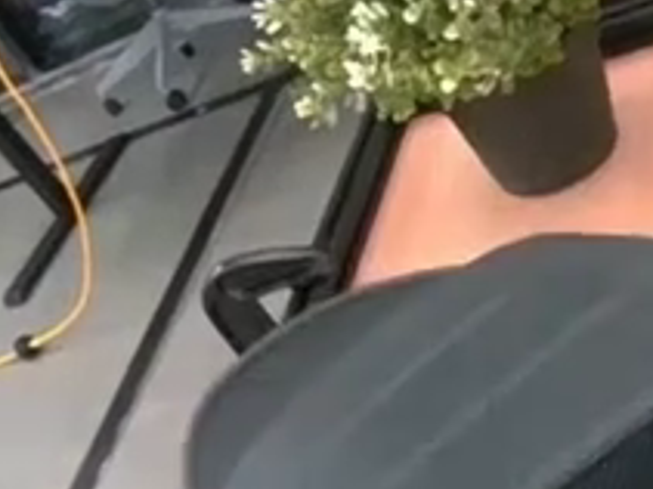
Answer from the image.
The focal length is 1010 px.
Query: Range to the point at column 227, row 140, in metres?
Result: 2.97 m.
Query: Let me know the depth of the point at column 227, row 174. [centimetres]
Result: 281 cm.
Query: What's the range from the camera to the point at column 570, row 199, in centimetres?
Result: 49 cm.
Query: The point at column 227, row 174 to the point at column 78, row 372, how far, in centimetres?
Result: 71 cm.
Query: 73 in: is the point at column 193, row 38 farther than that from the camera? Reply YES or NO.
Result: YES.
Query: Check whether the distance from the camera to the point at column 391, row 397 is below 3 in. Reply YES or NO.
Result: NO.
